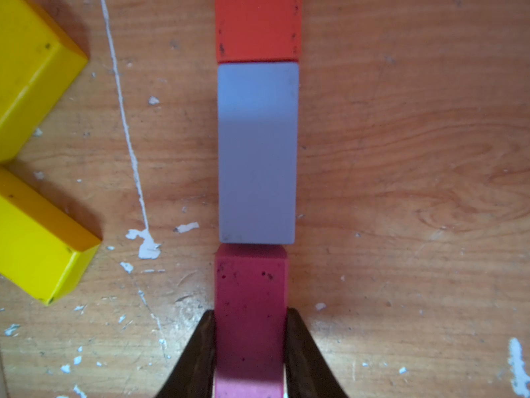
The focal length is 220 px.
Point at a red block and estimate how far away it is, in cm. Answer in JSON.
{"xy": [259, 30], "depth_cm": 7.6}
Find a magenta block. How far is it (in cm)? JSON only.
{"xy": [250, 286], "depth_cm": 8.2}
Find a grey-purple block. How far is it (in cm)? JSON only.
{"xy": [257, 151], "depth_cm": 8.0}
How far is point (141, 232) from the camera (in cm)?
10.4
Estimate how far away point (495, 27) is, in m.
0.086
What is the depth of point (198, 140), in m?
0.097
